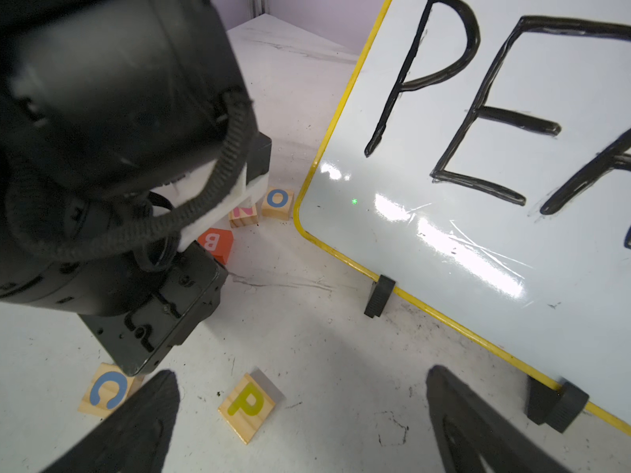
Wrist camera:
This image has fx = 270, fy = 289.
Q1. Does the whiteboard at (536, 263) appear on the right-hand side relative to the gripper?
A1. yes

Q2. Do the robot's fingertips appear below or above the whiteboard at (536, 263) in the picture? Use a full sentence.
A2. The robot's fingertips appear below the whiteboard at (536, 263) in the picture.

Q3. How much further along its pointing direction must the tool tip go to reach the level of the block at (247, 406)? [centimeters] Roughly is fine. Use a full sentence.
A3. Looking down the gripper's axis, the fingertips are behind the block at (247, 406) by 5 centimeters.

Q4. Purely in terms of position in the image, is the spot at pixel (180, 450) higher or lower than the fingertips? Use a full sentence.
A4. The spot at pixel (180, 450) is lower in the image.

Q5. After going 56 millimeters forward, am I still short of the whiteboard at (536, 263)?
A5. yes

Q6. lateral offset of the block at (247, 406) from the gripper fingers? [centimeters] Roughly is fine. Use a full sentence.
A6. The sideways correction needed to align the end effector with the block at (247, 406) is 4 centimeters left.

